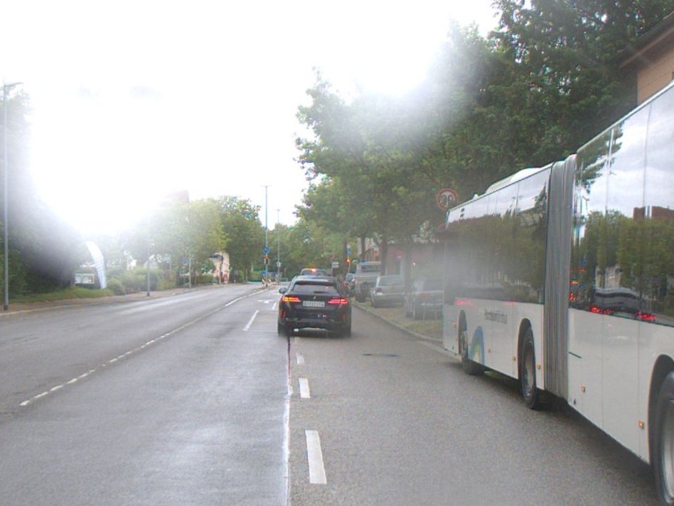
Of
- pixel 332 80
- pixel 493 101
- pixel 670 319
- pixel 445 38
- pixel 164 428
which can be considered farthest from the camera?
pixel 332 80

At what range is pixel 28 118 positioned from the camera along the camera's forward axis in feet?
200

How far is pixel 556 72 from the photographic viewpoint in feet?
95.8

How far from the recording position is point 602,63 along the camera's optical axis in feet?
96.9

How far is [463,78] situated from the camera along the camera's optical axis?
30.6 m

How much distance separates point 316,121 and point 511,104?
60.2 feet

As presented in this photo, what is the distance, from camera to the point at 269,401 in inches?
533

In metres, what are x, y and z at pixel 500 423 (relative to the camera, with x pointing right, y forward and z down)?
(1.68, 11.90, 1.67)

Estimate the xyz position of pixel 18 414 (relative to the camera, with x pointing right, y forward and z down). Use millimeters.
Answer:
(-3259, 11714, 1578)

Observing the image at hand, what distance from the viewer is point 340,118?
46.0 meters

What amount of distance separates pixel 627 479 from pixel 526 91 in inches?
818

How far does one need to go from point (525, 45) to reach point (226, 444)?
68.3 ft

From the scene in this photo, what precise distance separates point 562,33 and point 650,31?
87.0 inches

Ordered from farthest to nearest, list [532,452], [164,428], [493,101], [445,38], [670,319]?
[445,38], [493,101], [164,428], [532,452], [670,319]

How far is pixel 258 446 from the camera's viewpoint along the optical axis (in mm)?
10029

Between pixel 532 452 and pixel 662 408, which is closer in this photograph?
pixel 662 408

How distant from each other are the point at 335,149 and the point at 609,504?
38.3 m

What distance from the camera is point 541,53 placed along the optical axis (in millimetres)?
29244

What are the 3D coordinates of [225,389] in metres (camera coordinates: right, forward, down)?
(-1.45, 15.01, 1.71)

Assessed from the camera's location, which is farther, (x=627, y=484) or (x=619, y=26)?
(x=619, y=26)

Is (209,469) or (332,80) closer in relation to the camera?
(209,469)

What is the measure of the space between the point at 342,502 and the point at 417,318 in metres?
32.3

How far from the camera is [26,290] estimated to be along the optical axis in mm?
66552
